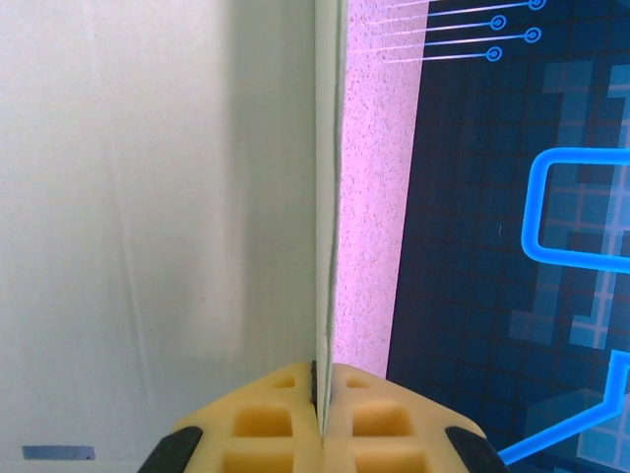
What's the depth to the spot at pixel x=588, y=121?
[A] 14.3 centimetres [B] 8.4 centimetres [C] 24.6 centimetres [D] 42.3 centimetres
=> D
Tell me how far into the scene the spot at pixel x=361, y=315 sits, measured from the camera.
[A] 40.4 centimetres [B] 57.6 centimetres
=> A
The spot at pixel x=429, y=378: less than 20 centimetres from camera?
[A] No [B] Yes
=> A
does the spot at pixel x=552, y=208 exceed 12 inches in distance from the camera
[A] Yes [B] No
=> A
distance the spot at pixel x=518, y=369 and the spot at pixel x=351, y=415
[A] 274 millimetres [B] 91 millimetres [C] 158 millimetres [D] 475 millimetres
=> D
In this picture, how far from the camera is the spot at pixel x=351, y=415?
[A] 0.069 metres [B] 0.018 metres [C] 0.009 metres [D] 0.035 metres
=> A
